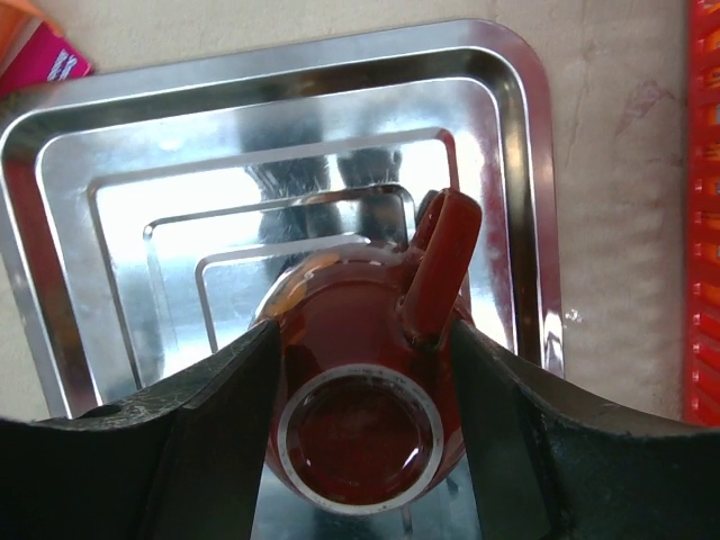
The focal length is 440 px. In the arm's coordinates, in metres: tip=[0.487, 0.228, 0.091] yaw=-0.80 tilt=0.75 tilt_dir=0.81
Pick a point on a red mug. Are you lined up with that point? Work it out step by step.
Red mug: pixel (360, 383)
Spot straight below the gripper: (364, 330)
Offset right in the image ≈ -0.001 m
Offset up in the image ≈ -0.013 m
Image right, in the arm's axes = (cos(yaw), sin(yaw)) = (cos(-0.80), sin(-0.80)) = (0.697, -0.717)
Image up, in the arm's axes = (-sin(yaw), cos(yaw)) = (0.717, 0.697)
Move = offset right × image right + offset up × image up = -0.001 × (0.697, -0.717) + (-0.013) × (0.717, 0.697) = (-0.010, -0.008) m
New position = tip + move = (0.487, 0.228) + (-0.010, -0.008) = (0.477, 0.220) m
Length of the move = √((-0.010)² + (-0.008)²) = 0.013 m
Lined up (within 0.02 m)? 0.013 < 0.02, so yes
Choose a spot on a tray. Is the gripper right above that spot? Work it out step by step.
Tray: pixel (114, 168)
Spot straight below the gripper: (364, 330)
Offset right in the image ≈ -0.122 m
Offset up in the image ≈ 0.061 m
Image right, in the arm's axes = (cos(yaw), sin(yaw)) = (cos(-0.80), sin(-0.80)) = (0.697, -0.717)
Image up, in the arm's axes = (-sin(yaw), cos(yaw)) = (0.717, 0.697)
Move = offset right × image right + offset up × image up = -0.122 × (0.697, -0.717) + 0.061 × (0.717, 0.697) = (-0.041, 0.130) m
New position = tip + move = (0.487, 0.228) + (-0.041, 0.130) = (0.446, 0.358) m
Length of the move = √((-0.041)² + 0.130²) = 0.136 m
Lined up (within 0.02 m)? 0.136 ≥ 0.02, so no
